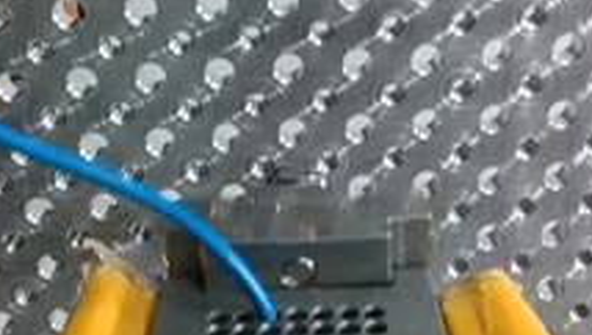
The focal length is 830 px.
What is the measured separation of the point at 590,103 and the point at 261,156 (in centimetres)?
9.8

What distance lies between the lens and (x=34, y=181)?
0.829 feet

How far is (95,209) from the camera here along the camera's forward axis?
0.257 meters

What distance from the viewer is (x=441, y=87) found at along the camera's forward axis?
24.2 cm

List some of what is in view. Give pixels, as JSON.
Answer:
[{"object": "grey connector", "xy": [297, 325]}]

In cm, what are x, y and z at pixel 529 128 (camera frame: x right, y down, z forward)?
(7.0, -1.2, 24.8)

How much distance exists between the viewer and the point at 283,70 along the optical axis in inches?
9.45

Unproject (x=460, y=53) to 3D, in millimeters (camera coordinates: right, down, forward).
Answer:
(47, -32, 239)

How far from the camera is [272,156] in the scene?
0.822 feet

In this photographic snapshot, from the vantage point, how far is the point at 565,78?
0.795 feet

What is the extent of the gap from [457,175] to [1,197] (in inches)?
5.49

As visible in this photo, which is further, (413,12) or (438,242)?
(438,242)

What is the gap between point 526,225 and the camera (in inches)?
10.30

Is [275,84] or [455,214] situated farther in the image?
[455,214]

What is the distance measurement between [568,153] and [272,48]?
0.095 meters

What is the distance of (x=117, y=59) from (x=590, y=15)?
0.134m

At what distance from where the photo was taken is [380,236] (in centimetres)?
13.7
